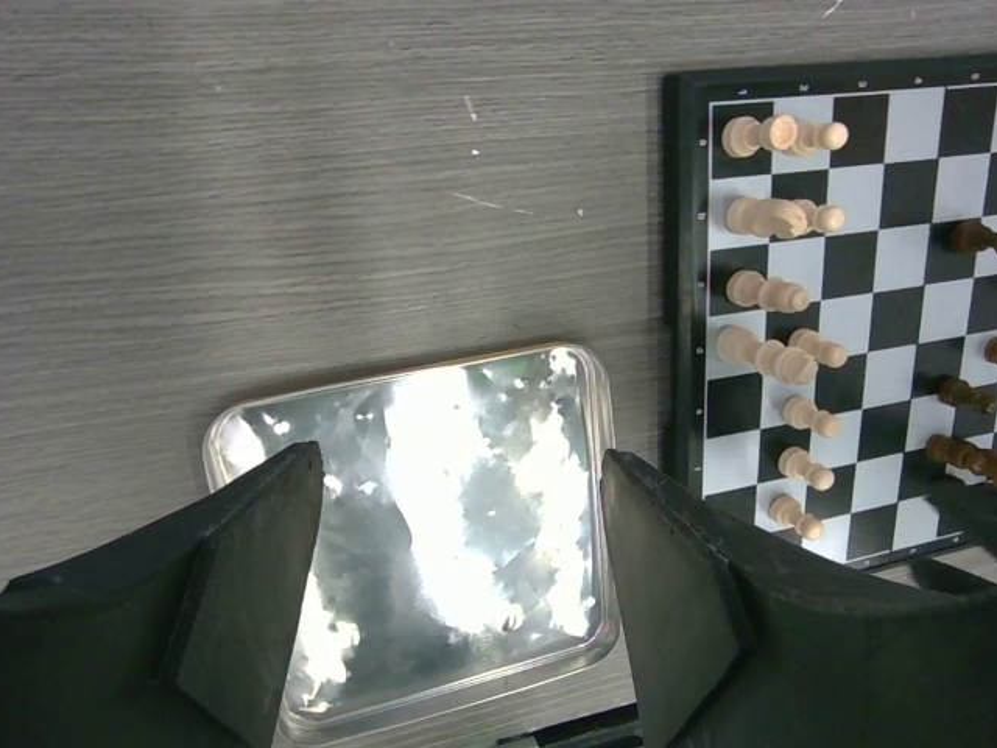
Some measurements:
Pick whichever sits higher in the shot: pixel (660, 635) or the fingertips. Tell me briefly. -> In the shot, the fingertips appear higher than pixel (660, 635).
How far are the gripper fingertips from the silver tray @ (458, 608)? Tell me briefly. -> Roughly 222 millimetres.
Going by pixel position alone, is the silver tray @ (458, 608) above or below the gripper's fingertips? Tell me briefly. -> In the photo, the silver tray @ (458, 608) is below the gripper's fingertips.
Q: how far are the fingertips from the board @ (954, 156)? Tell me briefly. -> Around 330 millimetres, I'd say.
